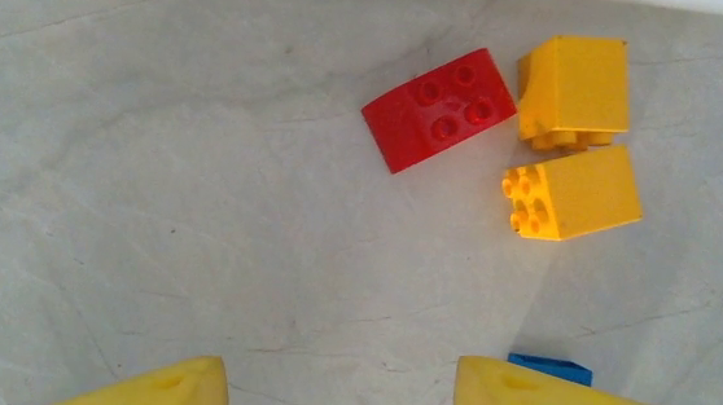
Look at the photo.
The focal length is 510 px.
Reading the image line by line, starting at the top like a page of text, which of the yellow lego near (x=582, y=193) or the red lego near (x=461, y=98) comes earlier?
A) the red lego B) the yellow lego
A
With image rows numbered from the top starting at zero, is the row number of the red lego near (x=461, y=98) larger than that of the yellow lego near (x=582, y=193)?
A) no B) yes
A
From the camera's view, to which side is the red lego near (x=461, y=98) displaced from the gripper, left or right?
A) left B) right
B
